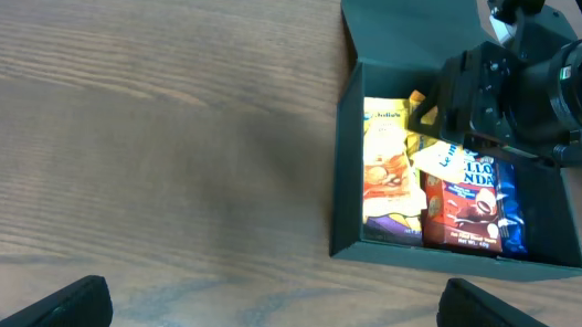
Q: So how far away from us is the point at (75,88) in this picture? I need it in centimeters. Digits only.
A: 38.6
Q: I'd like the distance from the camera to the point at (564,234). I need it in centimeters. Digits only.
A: 32.9
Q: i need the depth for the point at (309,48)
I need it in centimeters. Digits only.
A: 45.7
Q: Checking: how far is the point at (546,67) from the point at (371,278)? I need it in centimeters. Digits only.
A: 22.6
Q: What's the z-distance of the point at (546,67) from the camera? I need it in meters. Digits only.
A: 0.226
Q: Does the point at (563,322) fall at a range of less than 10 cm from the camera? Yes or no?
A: no
